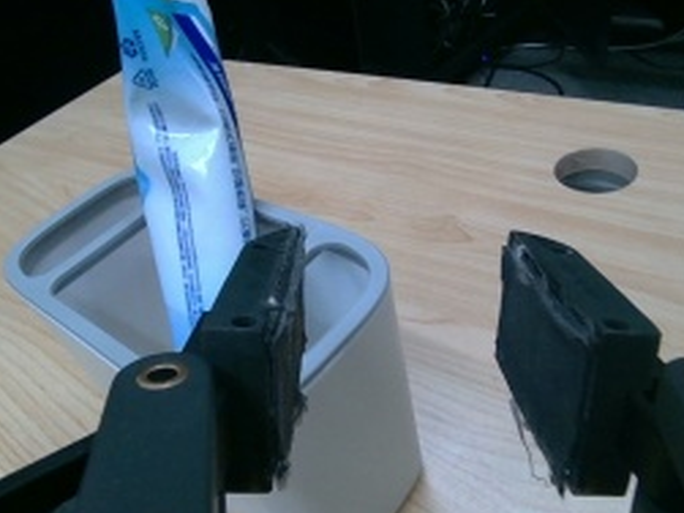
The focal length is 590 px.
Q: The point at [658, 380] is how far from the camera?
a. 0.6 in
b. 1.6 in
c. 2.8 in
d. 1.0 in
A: c. 2.8 in
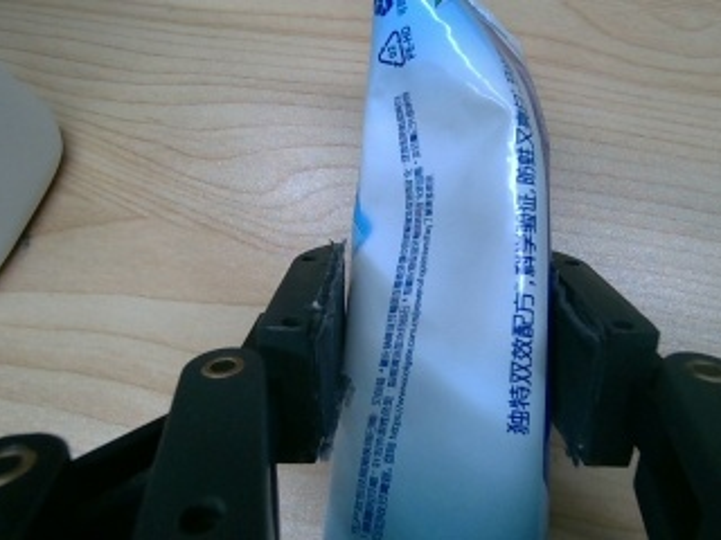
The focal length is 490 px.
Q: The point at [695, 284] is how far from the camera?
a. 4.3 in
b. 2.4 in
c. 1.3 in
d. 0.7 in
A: a. 4.3 in
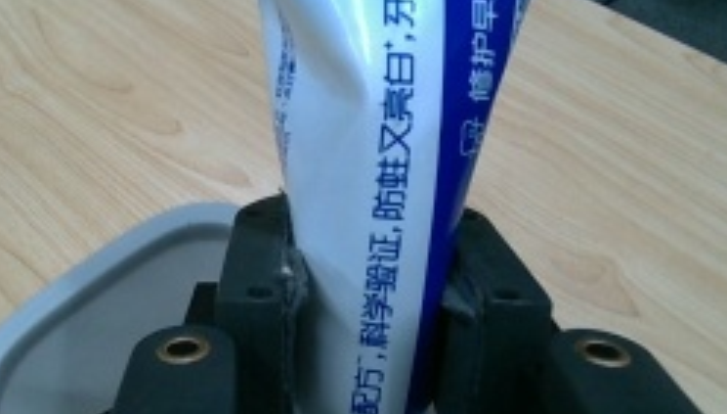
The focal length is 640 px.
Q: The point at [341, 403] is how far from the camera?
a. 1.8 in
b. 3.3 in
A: b. 3.3 in
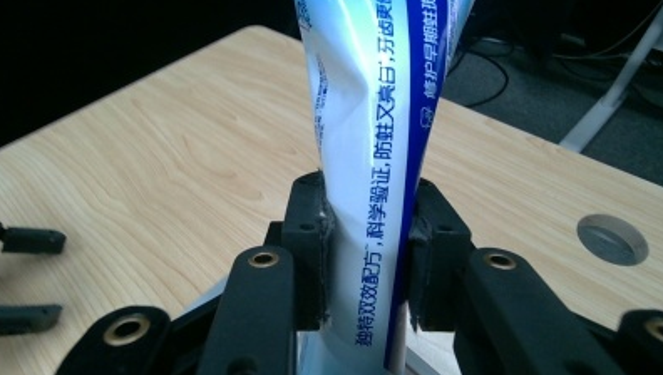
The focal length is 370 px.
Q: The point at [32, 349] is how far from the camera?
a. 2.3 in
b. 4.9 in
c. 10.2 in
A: c. 10.2 in
